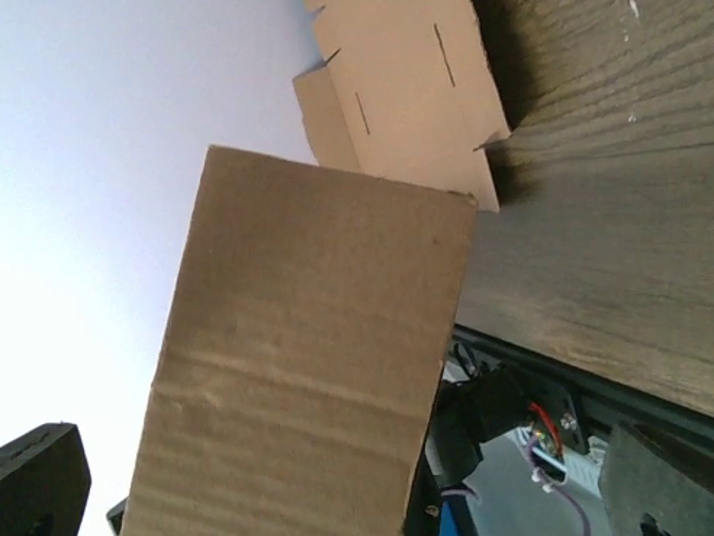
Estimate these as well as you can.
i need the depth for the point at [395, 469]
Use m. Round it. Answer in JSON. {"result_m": 0.10}
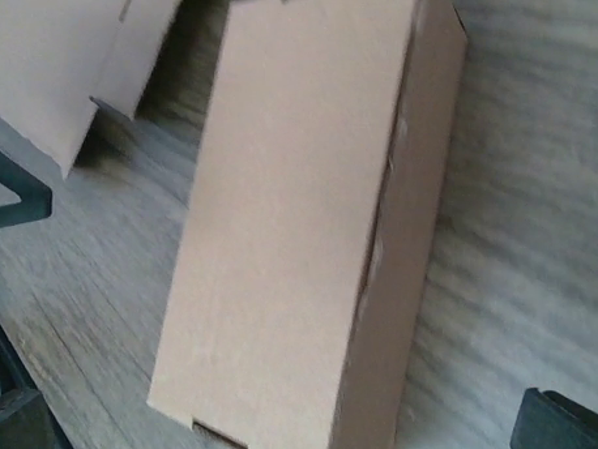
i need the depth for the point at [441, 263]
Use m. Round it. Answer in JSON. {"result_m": 0.21}
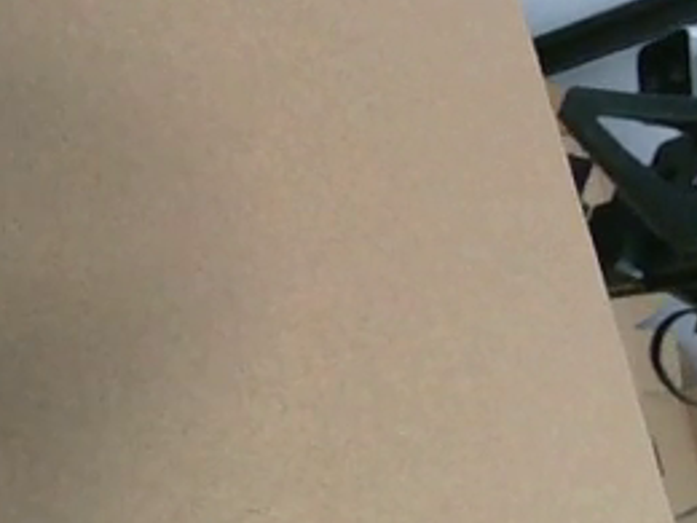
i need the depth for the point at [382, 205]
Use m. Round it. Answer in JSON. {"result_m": 0.17}
